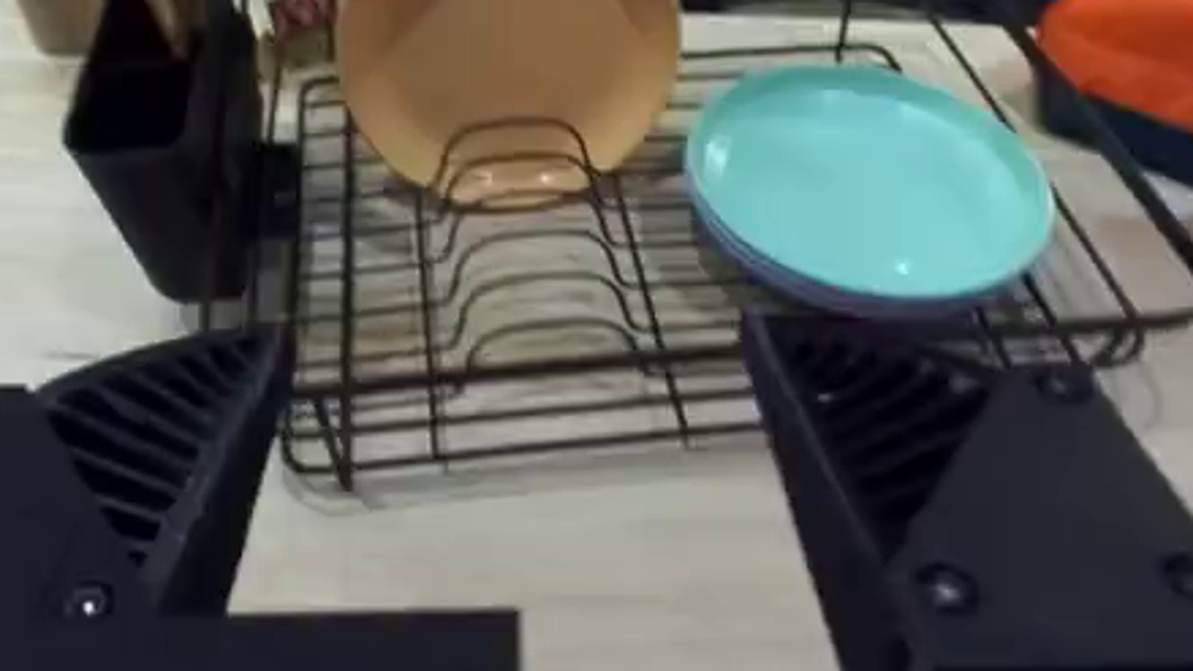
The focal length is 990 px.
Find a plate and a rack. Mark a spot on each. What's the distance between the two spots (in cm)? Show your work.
Plate: at (876, 194), depth ≈ 51.3 cm
Rack: at (520, 332), depth ≈ 49.1 cm
Difference in the image plane ≈ 19.7 cm
Depth difference = 51.3 - 49.1 = 2.2 cm
Straight-line distance = √(difference in the image plane² + depth difference²) = √(19.7² + 2.2²) = 19.8 cm
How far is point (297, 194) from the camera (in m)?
0.526
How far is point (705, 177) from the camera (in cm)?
49.8
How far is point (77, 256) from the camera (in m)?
0.528
